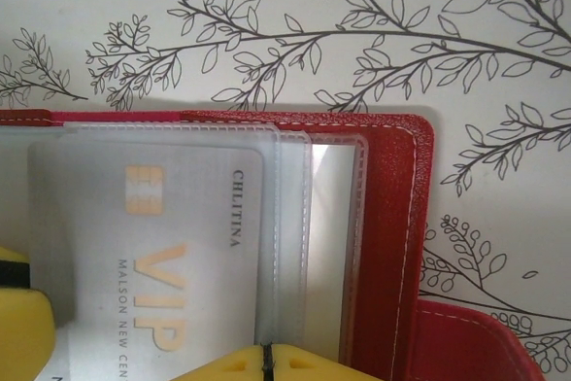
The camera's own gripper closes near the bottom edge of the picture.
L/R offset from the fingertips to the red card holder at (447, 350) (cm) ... right: 4.0
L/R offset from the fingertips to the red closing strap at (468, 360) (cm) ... right: 4.4
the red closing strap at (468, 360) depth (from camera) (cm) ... 8.3
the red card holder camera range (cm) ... 8.5
